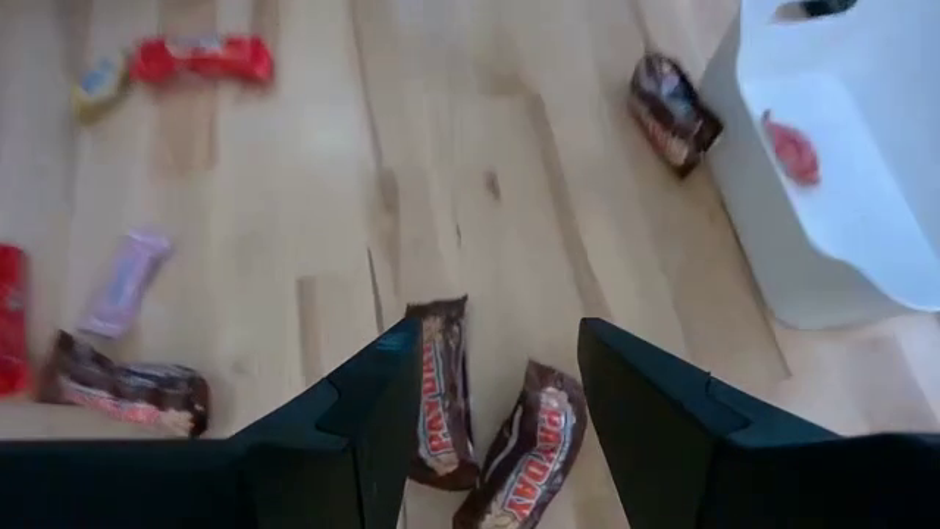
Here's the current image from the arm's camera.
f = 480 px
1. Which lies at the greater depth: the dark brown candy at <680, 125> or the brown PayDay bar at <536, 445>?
The dark brown candy is the more distant one.
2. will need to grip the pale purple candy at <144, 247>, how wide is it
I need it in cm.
Maybe 2.1 cm.
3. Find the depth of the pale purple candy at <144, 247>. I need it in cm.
Around 27.5 cm.
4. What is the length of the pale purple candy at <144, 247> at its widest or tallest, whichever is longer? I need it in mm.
I'd say 63 mm.
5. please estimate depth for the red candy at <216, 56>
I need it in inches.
12.2 in from the camera.
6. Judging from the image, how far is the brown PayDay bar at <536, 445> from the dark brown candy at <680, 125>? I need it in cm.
Around 21.2 cm, point to point.
